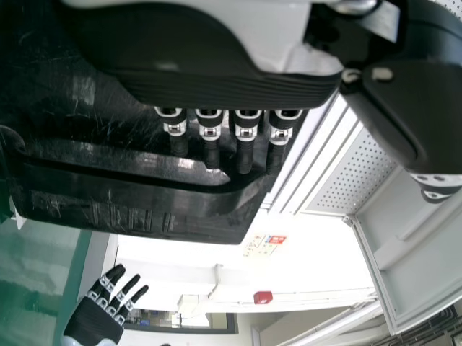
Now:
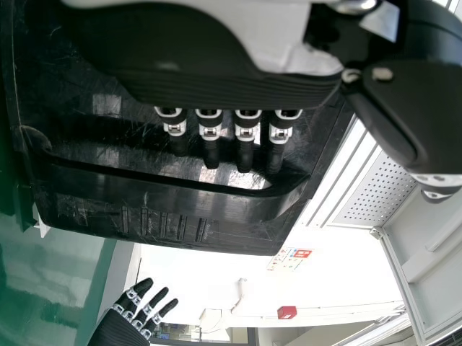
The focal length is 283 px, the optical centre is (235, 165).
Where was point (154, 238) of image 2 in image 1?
[123, 228]
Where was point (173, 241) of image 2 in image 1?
[142, 231]
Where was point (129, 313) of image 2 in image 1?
[103, 300]
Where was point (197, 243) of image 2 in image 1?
[164, 233]
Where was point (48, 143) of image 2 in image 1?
[21, 141]
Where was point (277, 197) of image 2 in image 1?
[232, 192]
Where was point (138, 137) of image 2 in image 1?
[104, 135]
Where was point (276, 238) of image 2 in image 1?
[238, 228]
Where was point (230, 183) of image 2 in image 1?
[190, 177]
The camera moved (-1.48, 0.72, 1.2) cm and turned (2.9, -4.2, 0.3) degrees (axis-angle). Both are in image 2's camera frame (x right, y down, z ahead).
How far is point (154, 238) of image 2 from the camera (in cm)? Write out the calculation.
In image 1: (123, 228)
Lens distortion: too large to triangulate
Estimated depth ≈ 24.5 cm
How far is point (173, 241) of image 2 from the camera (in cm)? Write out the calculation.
In image 1: (142, 231)
Lens distortion: too large to triangulate
Estimated depth ≈ 24.9 cm
